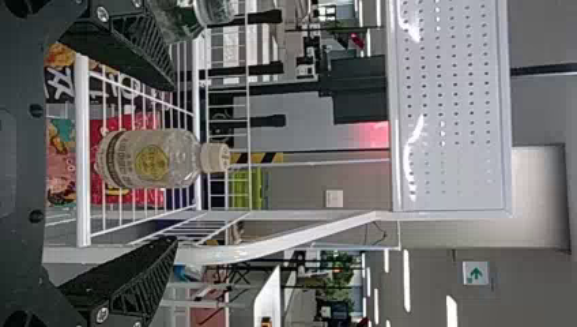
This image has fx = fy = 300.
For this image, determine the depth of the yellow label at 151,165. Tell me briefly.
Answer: The yellow label at 151,165 appears at a camera distance of 28.9 cm.
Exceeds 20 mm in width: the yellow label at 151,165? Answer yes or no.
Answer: yes
